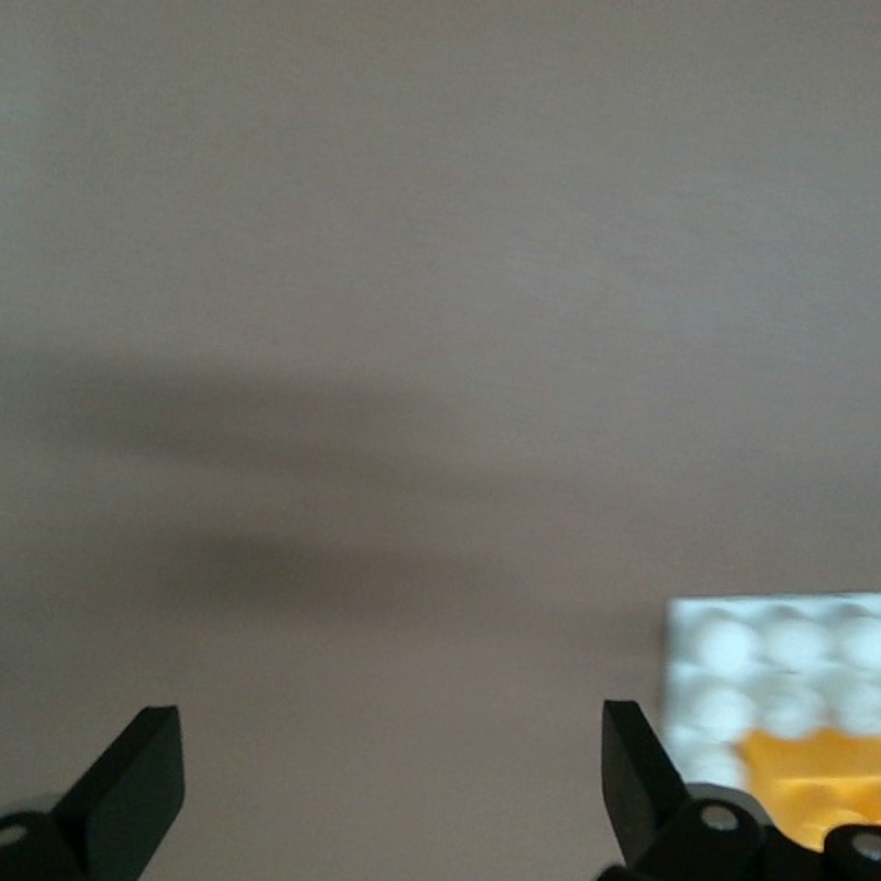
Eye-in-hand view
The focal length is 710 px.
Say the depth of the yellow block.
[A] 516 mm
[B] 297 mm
[B] 297 mm
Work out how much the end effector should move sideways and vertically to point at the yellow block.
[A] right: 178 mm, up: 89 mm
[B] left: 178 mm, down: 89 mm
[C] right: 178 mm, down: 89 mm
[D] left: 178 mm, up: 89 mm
[C] right: 178 mm, down: 89 mm
